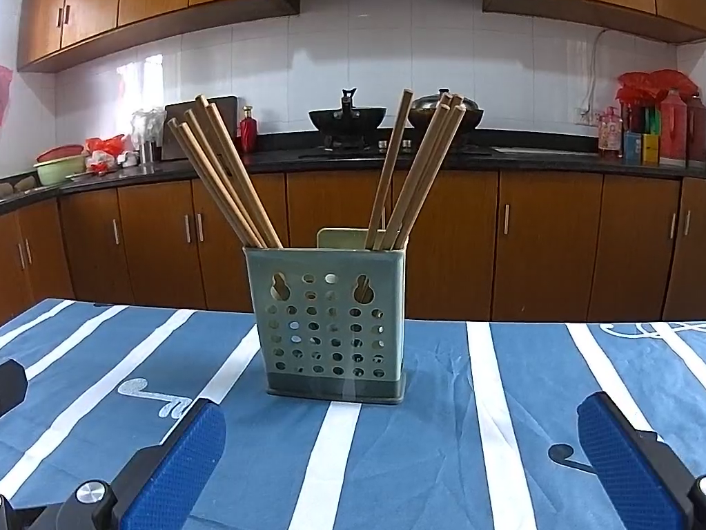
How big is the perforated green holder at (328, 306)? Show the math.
Actual span ≈ 15.6 cm
Edge pixels: (324, 398), (325, 228)
Span in pixels = sqrt((325 - 324)^2 + (398 - 228)^2) = 170 px
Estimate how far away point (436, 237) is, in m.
1.530
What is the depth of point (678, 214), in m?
1.483
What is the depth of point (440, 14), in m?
1.753
